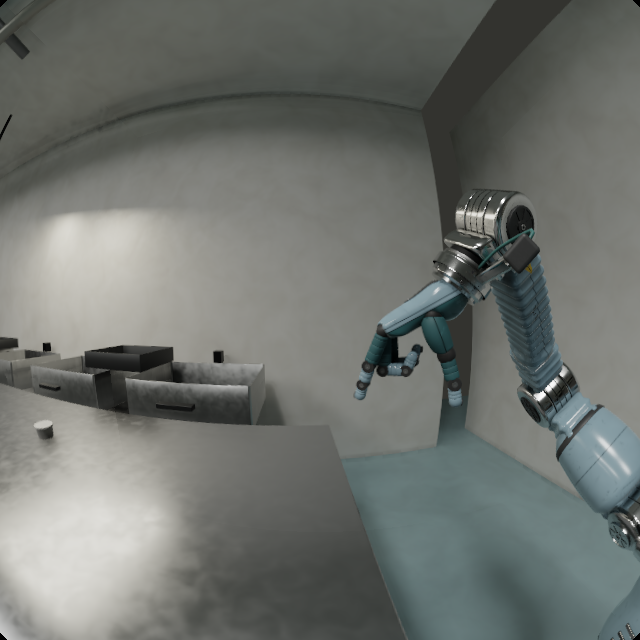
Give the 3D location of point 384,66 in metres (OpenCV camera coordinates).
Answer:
(0.708, -2.784, 1.972)

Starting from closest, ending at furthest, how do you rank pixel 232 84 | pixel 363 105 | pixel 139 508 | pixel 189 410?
pixel 139 508 < pixel 189 410 < pixel 232 84 < pixel 363 105

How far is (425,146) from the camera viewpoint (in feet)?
8.711

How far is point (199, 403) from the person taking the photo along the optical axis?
4.882ft

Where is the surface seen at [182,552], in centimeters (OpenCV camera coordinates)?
(-31.1, 52.6, 39.2)

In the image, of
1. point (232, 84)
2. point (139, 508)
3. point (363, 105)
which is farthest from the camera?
point (363, 105)

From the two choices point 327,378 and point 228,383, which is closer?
point 228,383

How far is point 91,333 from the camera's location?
2.305 metres

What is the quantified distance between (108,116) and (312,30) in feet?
9.470

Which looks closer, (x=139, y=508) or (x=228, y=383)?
(x=139, y=508)

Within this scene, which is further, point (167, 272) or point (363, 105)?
point (363, 105)

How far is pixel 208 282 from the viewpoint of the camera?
244.5cm

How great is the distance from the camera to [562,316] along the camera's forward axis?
1663 millimetres

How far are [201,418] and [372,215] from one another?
7.812ft

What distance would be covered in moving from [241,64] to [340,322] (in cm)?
306.9

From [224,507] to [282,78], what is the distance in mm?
3688

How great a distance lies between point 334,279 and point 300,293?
35.2 centimetres

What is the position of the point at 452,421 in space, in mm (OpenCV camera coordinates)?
(1903, 1458, 3370)

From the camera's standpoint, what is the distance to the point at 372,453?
2.610 m

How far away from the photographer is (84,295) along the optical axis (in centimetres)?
229.0

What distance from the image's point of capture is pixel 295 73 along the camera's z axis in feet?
7.024

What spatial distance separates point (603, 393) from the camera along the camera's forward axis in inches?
45.86

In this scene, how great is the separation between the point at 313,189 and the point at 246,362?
1.848 metres
